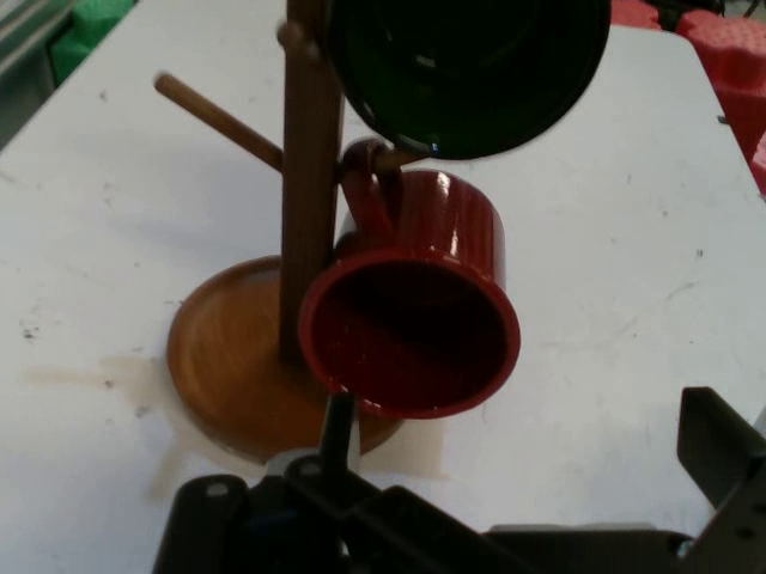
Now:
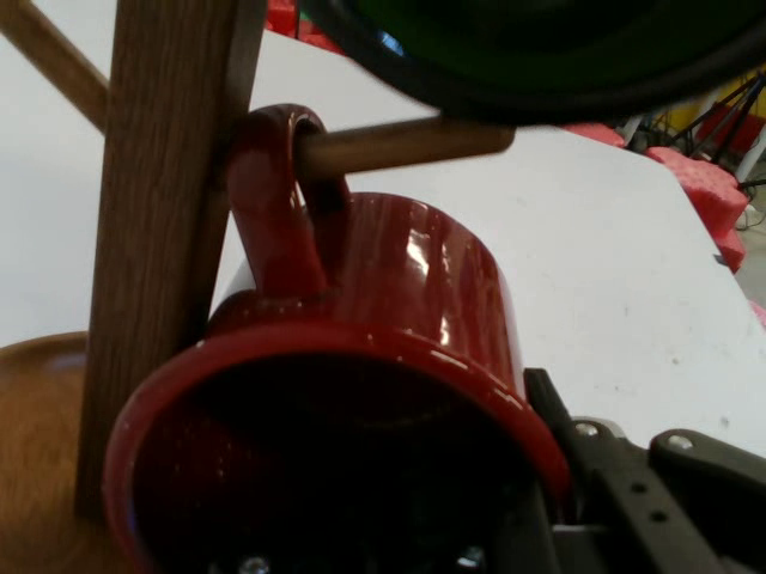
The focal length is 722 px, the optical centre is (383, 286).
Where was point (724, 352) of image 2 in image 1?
[711, 200]
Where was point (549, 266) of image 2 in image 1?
[568, 154]
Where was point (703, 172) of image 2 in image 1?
[735, 29]
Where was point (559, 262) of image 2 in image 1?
[577, 149]
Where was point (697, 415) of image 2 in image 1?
[677, 252]
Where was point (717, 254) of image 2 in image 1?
[721, 115]
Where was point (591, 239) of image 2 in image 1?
[607, 124]
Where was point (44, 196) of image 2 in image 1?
[200, 170]
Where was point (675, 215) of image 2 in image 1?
[688, 86]
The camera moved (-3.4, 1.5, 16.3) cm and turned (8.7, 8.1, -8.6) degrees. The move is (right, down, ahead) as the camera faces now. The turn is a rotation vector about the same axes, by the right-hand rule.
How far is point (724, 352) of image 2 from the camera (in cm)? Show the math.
Match in image 1: (711, 200)
Lens distortion: small
Corrected for the turn = (711, 200) rotated by (-8.7, -8.1, 8.6) degrees = (595, 351)
Disparity in x = 595 - 724 = -129 px
Pixels from centre = 595 - 383 = 212 px
Depth = (focal length * move right - pixels from centre * move ahead) / disparity = (722 * (-3.4) - 212 * 16.3) / (-129) = (-2454.8 - 3455.6) / (-129) = -5910.4 / (-129) = 45.8 cm
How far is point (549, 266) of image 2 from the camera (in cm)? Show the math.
Match in image 1: (568, 154)
Lens distortion: small
Corrected for the turn = (568, 154) rotated by (-8.7, -8.1, 8.6) degrees = (470, 287)
Disparity in x = 470 - 549 = -79 px
Pixels from centre = 470 - 383 = 87 px
Depth = (focal length * move right - pixels from centre * move ahead) / disparity = (722 * (-3.4) - 87 * 16.3) / (-79) = (-2454.8 - 1418.1) / (-79) = -3872.9 / (-79) = 49.0 cm
